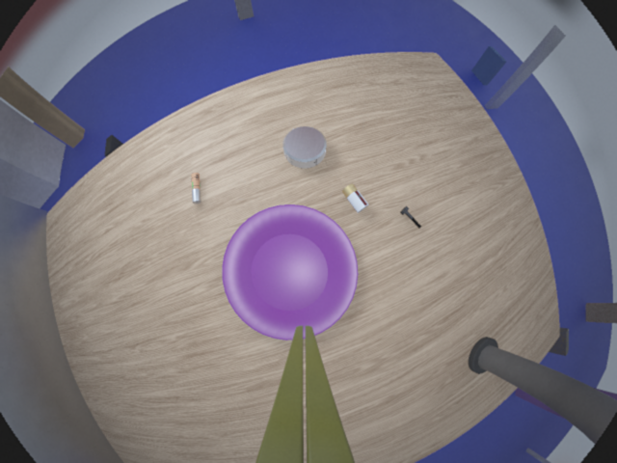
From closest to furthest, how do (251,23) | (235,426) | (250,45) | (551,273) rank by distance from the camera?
(235,426) < (551,273) < (250,45) < (251,23)

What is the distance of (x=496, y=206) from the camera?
41.8 cm

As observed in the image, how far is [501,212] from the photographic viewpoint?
1.362ft

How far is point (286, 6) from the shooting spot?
1566mm

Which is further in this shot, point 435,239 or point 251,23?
point 251,23

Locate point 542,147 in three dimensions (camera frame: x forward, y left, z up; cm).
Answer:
(126.4, -244.9, 88.4)

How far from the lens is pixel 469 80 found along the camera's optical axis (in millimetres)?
1365

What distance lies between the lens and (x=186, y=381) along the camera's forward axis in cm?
34.8

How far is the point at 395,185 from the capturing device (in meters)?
0.42

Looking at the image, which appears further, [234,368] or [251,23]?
[251,23]

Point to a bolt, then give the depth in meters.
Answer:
(410, 216), 0.399 meters

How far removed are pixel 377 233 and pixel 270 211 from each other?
0.20m

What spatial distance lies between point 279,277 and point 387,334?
23.1 cm

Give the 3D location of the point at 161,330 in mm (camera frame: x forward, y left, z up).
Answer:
(368, 313, -210)

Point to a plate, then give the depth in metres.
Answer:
(289, 271), 0.390 metres

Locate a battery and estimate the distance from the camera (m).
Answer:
(355, 198), 0.392 m

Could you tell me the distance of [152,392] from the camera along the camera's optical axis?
13.27 inches

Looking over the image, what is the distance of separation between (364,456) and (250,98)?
902 millimetres

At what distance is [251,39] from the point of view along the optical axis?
4.659 ft

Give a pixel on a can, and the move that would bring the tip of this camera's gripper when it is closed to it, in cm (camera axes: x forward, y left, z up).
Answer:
[305, 147], offset (30.3, 0.4, 20.7)

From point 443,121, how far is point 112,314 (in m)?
0.98
